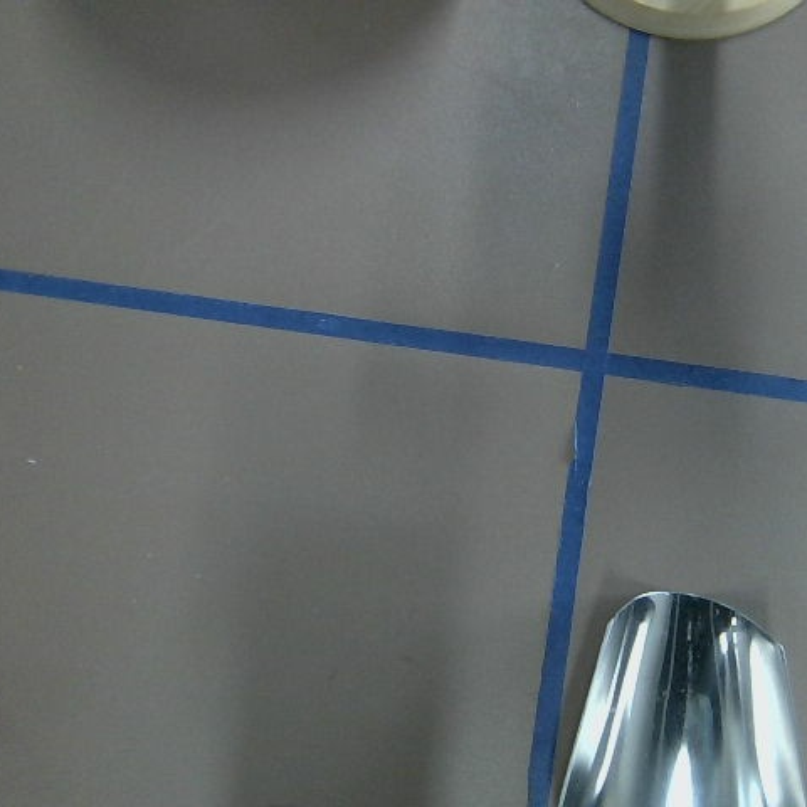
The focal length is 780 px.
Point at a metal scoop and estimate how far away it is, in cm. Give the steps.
Pixel: (686, 722)
Endpoints: (587, 699), (791, 699)
Apparent span = 791 - 587 = 204 px
Physical span ≈ 8.2 cm
Distance = focal length · physical span / apparent span = 780 · 8.2 / 204 = 31.4 cm
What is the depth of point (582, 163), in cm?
35.4
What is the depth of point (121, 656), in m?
0.33
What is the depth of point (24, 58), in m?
0.37
